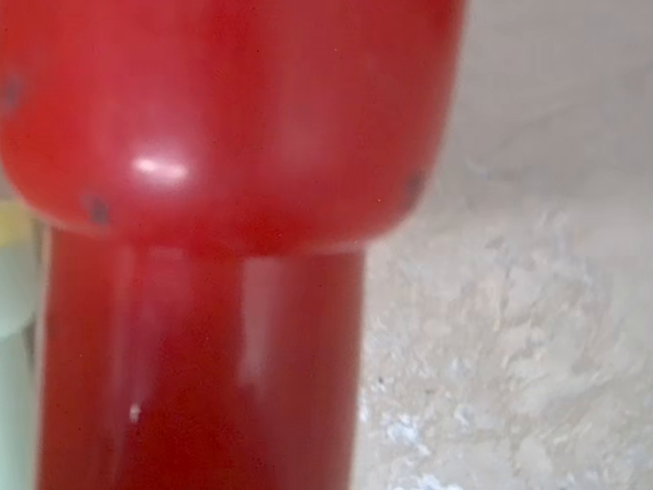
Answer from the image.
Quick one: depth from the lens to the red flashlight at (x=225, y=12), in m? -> 0.053 m, roughly.
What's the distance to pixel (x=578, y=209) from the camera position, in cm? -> 20.4 cm.
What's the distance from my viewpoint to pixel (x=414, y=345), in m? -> 0.201 m from the camera.
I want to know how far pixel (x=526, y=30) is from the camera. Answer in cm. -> It's about 19.8 cm away.
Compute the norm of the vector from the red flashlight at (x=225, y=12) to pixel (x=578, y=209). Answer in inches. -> My estimate is 6.7 in.
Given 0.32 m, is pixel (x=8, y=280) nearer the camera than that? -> yes
